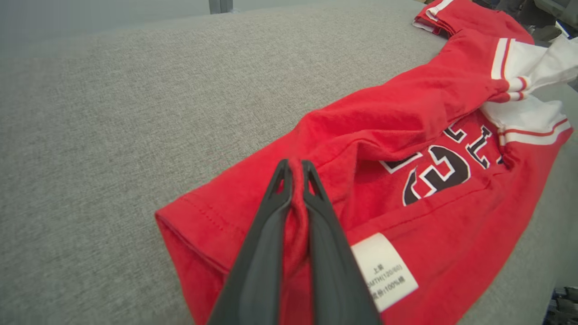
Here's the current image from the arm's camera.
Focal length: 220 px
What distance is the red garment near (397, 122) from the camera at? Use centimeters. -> Its depth is about 16 cm.
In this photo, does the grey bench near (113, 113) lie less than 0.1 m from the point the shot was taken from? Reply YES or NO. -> NO.
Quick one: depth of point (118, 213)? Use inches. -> Looks like 5 in.
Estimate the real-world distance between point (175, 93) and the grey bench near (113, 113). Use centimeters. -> They're about 4 cm apart.
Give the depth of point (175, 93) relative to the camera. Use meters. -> Around 0.17 m.
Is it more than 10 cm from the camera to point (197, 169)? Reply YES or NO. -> YES.
